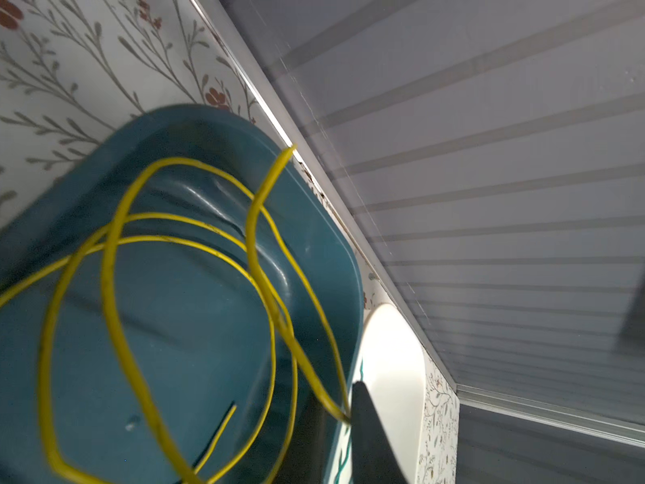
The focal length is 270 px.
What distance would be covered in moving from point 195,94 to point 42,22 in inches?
2.49

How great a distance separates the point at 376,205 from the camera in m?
0.33

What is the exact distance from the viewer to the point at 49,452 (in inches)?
4.38

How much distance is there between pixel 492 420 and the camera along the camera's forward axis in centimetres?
70.6

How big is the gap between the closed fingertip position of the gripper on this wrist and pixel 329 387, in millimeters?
88

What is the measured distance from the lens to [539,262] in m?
0.30

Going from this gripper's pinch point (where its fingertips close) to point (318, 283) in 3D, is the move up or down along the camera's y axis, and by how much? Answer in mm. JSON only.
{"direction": "up", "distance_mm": 22}

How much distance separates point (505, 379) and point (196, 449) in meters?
0.70

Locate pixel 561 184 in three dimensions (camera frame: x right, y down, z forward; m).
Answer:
(0.209, -0.047, 0.225)

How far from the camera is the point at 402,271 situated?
41.8 cm

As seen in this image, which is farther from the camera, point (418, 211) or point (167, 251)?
point (418, 211)

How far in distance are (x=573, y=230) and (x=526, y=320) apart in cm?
20.2

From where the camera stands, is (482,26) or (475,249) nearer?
(482,26)

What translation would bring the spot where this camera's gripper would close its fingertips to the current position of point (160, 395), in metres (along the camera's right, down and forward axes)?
(-0.088, 0.023, 0.051)

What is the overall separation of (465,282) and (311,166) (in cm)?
27.2

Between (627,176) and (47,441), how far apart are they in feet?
1.25

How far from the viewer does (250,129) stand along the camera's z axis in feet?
0.40

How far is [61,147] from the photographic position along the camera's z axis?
12.2cm

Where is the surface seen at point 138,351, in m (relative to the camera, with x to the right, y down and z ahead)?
(-0.090, 0.050, 0.139)

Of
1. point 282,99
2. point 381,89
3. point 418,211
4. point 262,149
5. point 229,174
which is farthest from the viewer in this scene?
point 418,211

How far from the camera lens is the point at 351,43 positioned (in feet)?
0.67

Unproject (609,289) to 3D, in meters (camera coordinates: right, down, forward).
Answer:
(0.332, 0.051, 0.295)

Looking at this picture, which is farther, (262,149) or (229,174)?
(229,174)

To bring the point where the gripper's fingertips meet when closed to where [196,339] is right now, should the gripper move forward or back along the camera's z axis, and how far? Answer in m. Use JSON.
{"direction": "forward", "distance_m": 0.067}

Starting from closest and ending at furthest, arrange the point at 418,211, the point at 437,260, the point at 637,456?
1. the point at 418,211
2. the point at 437,260
3. the point at 637,456

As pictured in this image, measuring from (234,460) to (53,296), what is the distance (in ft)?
0.42

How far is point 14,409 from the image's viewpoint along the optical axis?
0.351ft
